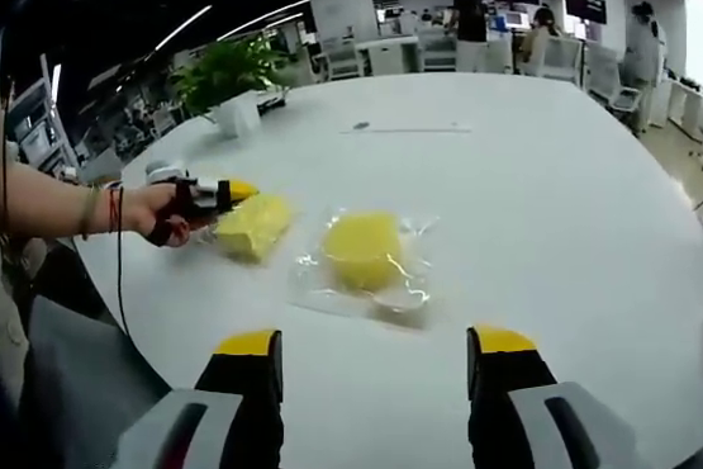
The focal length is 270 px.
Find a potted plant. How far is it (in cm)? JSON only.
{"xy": [215, 86], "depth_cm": 60.4}
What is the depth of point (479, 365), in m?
0.07
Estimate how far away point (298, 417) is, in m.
0.17
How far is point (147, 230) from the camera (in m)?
0.26
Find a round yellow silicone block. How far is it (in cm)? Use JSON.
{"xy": [362, 244], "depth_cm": 25.6}
